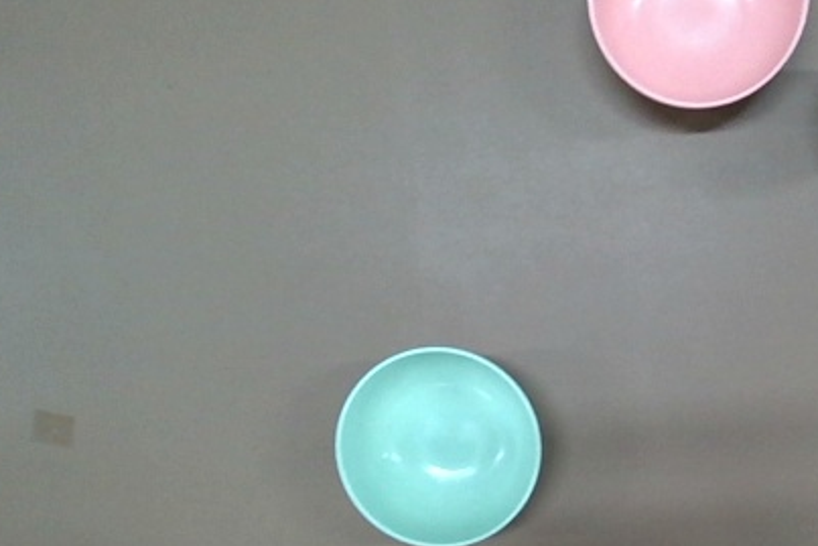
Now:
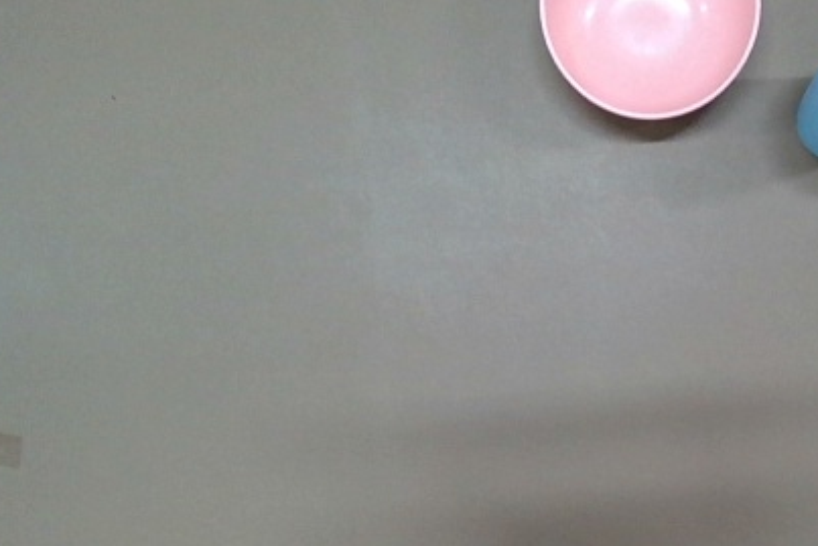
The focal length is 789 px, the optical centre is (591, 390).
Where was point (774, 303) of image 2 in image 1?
[817, 295]
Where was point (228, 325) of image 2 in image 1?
[274, 311]
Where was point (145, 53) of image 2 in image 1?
[200, 44]
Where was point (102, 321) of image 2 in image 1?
[153, 305]
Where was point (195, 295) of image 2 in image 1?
[244, 280]
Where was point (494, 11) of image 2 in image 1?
[541, 2]
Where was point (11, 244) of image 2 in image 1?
[68, 229]
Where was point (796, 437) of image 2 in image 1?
out of view
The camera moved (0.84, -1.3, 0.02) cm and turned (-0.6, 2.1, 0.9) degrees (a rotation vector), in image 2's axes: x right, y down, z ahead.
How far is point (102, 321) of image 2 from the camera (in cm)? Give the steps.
Match in image 1: (153, 305)
Lens distortion: small
Corrected for the turn = (153, 305) rotated by (0.6, -2.1, -0.9) degrees = (112, 302)
Disparity in y = 302 − 321 = -19 px
Pixels from centre = 302 − 390 = -88 px
Depth = (focal length × move down − pixels from centre × move ahead) / disparity = (789 × (-1.3) − (-88) × 0.02) / (-19) = (-1025.7 − (-1.76)) / (-19) = -1023.94 / (-19) = 53.9 cm
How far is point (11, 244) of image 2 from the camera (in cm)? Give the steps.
Match in image 1: (68, 229)
Lens distortion: too large to triangulate
Depth ≈ 53.9 cm
